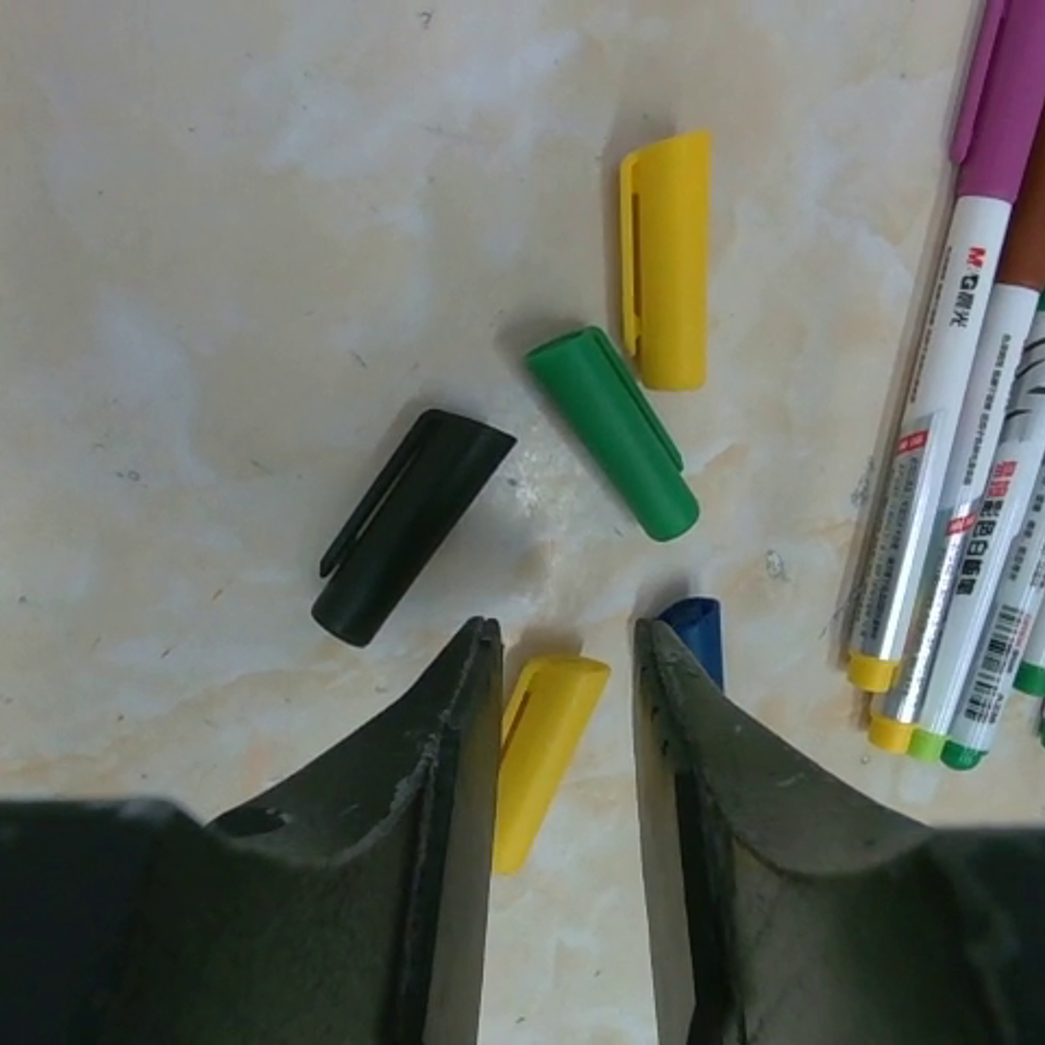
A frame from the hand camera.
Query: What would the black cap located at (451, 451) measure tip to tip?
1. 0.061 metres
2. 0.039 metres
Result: 2
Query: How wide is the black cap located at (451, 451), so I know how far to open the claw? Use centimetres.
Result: 1.4 centimetres
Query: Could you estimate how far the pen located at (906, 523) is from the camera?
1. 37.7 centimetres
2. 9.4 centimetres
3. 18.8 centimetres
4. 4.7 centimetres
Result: 3
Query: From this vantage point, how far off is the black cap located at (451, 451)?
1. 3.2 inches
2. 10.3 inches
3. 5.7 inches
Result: 3
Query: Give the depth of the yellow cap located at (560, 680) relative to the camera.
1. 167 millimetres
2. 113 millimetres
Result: 1
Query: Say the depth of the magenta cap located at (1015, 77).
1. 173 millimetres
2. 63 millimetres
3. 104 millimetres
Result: 1
